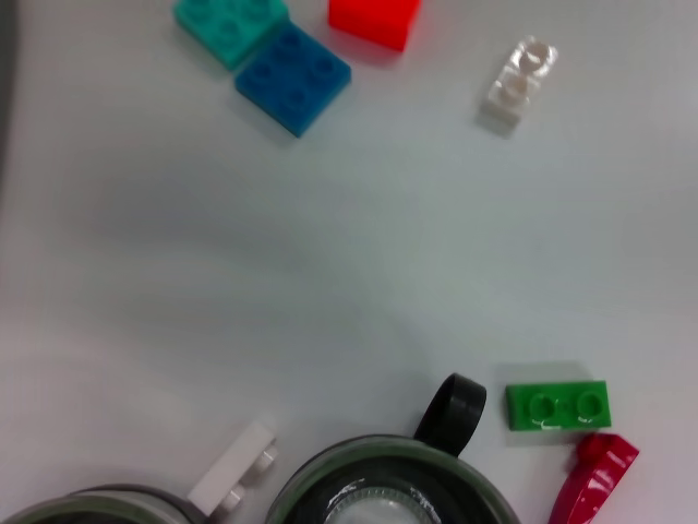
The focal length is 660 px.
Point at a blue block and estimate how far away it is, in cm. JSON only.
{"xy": [295, 76], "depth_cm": 24.7}
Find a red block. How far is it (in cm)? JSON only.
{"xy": [382, 22], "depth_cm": 24.9}
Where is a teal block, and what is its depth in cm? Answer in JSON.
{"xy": [229, 27], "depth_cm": 25.1}
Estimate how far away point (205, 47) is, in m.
0.26
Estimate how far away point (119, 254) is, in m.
0.24
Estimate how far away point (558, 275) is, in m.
0.24
